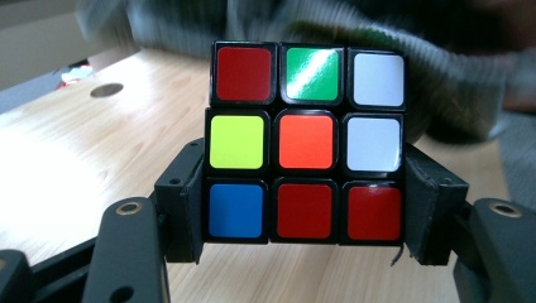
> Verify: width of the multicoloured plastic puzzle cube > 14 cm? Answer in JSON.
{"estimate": false}
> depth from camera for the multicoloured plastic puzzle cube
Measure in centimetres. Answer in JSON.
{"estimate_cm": 8.4}
